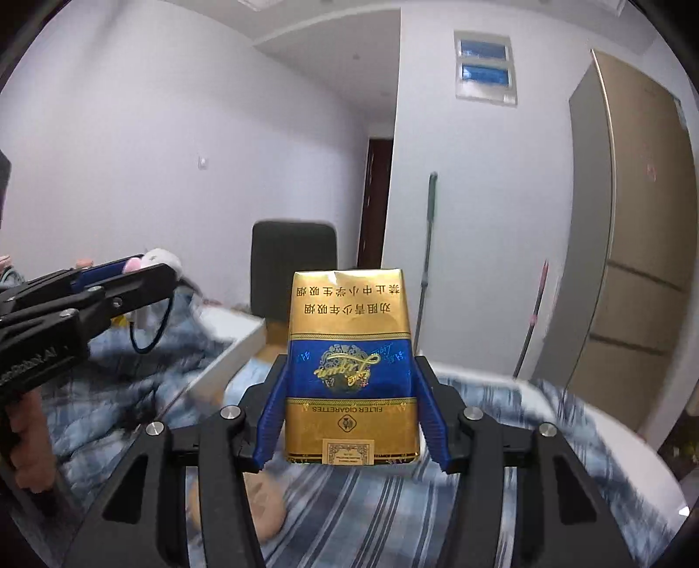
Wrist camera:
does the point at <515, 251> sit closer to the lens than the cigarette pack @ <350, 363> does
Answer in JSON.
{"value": false}
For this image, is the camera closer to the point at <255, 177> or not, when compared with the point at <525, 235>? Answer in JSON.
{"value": false}
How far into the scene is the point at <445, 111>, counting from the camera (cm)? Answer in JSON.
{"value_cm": 107.5}
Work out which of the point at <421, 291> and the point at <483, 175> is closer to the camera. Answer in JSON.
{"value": "point at <483, 175>"}
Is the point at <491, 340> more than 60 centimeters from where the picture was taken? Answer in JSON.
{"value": true}
